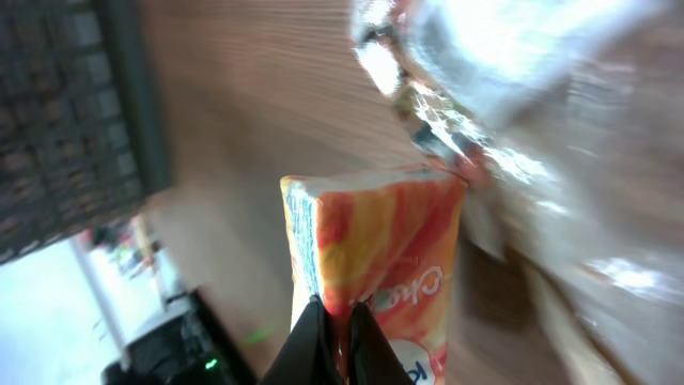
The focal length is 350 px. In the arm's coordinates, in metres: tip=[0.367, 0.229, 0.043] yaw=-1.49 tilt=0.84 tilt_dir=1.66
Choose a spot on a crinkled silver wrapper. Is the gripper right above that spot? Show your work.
Crinkled silver wrapper: pixel (532, 85)
Spot straight below the gripper: (448, 245)
Gap right in the picture ~ 0.017 m
Gap up in the picture ~ 0.059 m
Picture right, in the arm's axes = (cos(yaw), sin(yaw)) = (cos(-1.49), sin(-1.49)) = (0.081, -0.997)
Picture up, in the arm's axes = (-sin(yaw), cos(yaw)) = (0.997, 0.081)
Move = gap right * picture right + gap up * picture up = 0.017 * (0.081, -0.997) + 0.059 * (0.997, 0.081) = (0.060, -0.012) m
New position = tip + move = (0.367, 0.229) + (0.060, -0.012) = (0.427, 0.217) m
Length of the move = sqrt(0.060**2 + (-0.012)**2) = 0.061 m
Lined up (within 0.02 m)? 0.061 >= 0.02, so no
